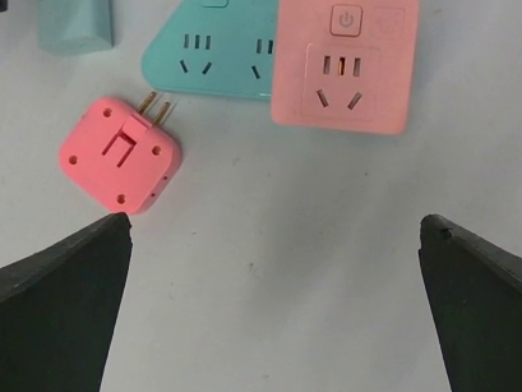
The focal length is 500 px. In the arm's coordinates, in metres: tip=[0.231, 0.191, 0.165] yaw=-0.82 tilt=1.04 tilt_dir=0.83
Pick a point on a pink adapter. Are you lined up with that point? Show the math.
Pink adapter: at (346, 42)
Going straight down, the gripper lands at: (314, 232)
Error right in the picture ≈ 0.023 m
Error up in the picture ≈ 0.077 m
Picture right, in the arm's axes = (cos(yaw), sin(yaw)) = (cos(-0.82), sin(-0.82)) = (0.682, -0.731)
Picture up, in the arm's axes = (-sin(yaw), cos(yaw)) = (0.731, 0.682)
Move = error right × picture right + error up × picture up = 0.023 × (0.682, -0.731) + 0.077 × (0.731, 0.682) = (0.072, 0.036) m
New position = tip + move = (0.231, 0.191) + (0.072, 0.036) = (0.303, 0.227) m
Distance to move = √(0.072² + 0.036²) = 0.080 m
Lined up (within 0.02 m)? 0.080 ≥ 0.02, so no
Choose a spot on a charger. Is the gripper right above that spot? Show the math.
Charger: at (74, 24)
Going straight down, the gripper lands at: (314, 232)
Error right in the picture ≈ -0.139 m
Error up in the picture ≈ 0.125 m
Picture right, in the arm's axes = (cos(yaw), sin(yaw)) = (cos(-0.82), sin(-0.82)) = (0.682, -0.731)
Picture up, in the arm's axes = (-sin(yaw), cos(yaw)) = (0.731, 0.682)
Move = error right × picture right + error up × picture up = -0.139 × (0.682, -0.731) + 0.125 × (0.731, 0.682) = (-0.003, 0.187) m
New position = tip + move = (0.231, 0.191) + (-0.003, 0.187) = (0.228, 0.378) m
Distance to move = √((-0.003)² + 0.187²) = 0.187 m
Lined up (within 0.02 m)? 0.187 ≥ 0.02, so no
